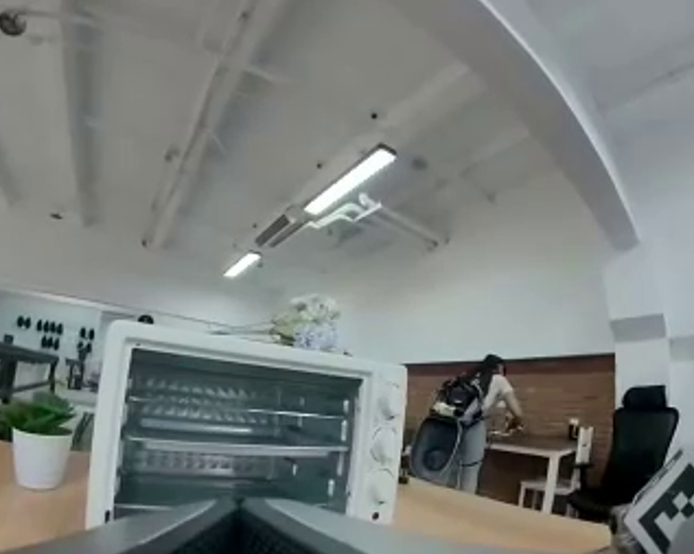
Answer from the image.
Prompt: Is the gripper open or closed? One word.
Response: Closed

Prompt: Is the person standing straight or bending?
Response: The person is bending forward over a table.

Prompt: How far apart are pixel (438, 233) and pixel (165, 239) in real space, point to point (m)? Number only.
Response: 4.47

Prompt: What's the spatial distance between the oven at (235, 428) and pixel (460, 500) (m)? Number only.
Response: 0.64

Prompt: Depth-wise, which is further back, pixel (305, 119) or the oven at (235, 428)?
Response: pixel (305, 119)

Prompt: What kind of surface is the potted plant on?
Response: A light wooden tabletop

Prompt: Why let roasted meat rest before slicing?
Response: Resting helps the meat keep its juices when it is cut.

